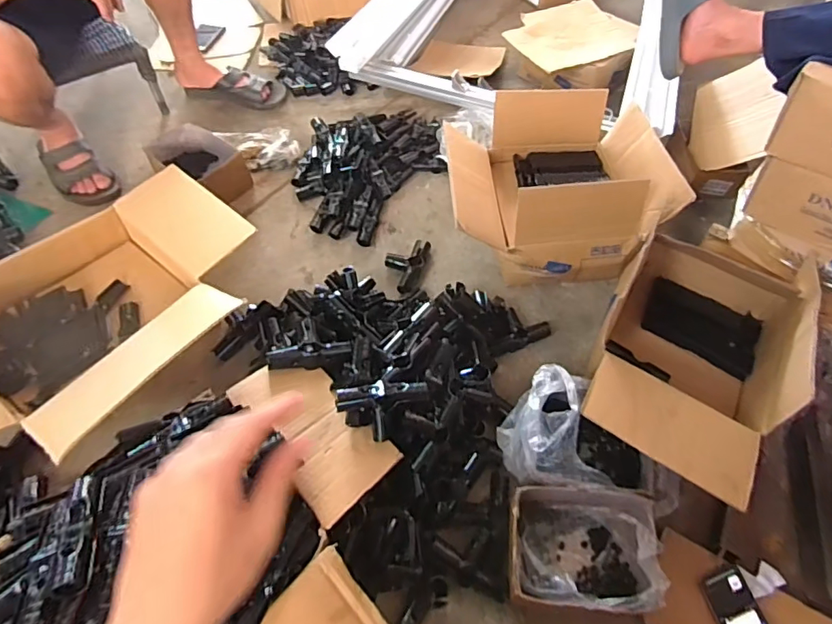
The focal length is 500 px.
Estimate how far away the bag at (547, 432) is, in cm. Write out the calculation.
Endpoints: (552, 363), (551, 484)
True size ≈ 19.6 cm
Apparent size = √((552 - 551)² + (484 - 363)²) = 121 px
Depth = focal length × true size / apparent size = 500 × 19.6 / 121 = 81.0 cm
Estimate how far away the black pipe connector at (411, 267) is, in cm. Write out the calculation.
Endpoints: (385, 266), (431, 245)
True size ≈ 11.1 cm
Apparent size = √((431 - 385)² + (266 - 245)²) = 51 px
Depth = focal length × true size / apparent size = 500 × 11.1 / 51 = 108.8 cm
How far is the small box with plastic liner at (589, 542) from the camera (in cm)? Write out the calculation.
Endpoints: (511, 580), (669, 580)
True size ≈ 23.2 cm
Apparent size = 669 - 511 = 158 px
Depth = focal length × true size / apparent size = 500 × 23.2 / 158 = 73.4 cm
